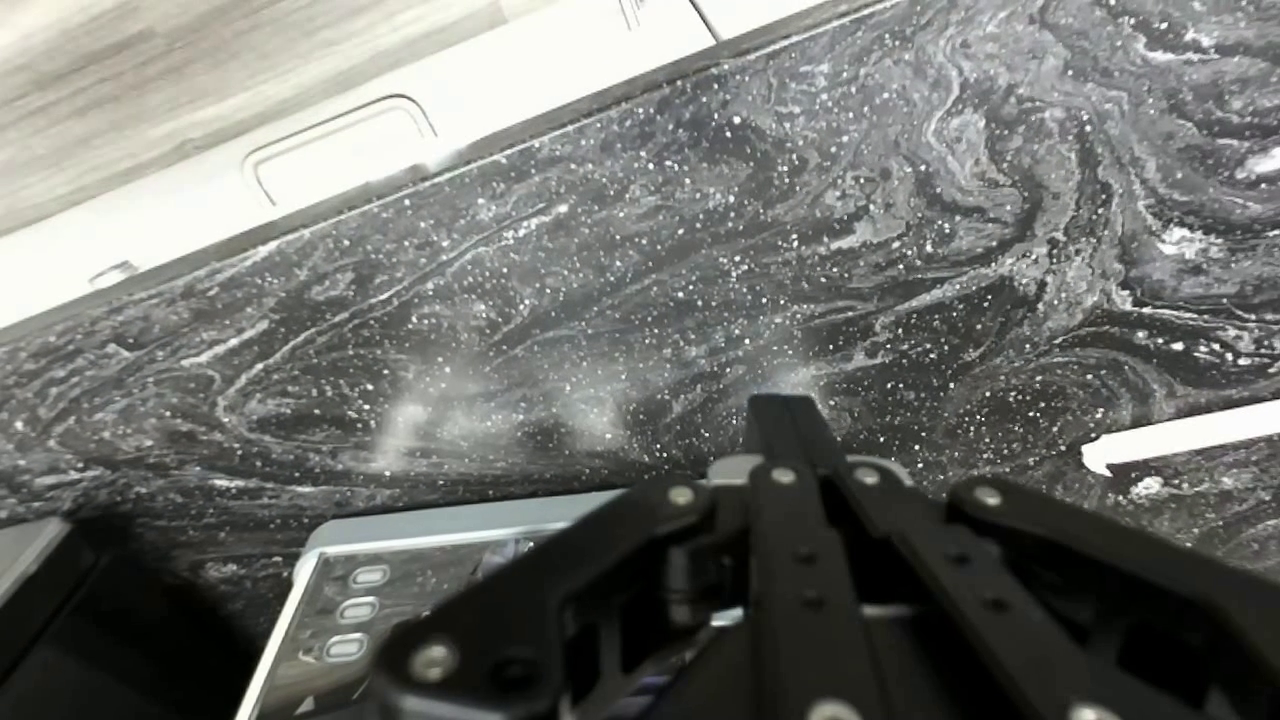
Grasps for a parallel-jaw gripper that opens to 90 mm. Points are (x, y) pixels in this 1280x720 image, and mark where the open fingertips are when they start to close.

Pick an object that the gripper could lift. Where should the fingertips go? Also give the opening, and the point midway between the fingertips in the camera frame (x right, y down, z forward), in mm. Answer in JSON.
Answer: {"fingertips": [[1101, 489], [1109, 398]], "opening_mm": 55, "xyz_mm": [211, 39, 337]}

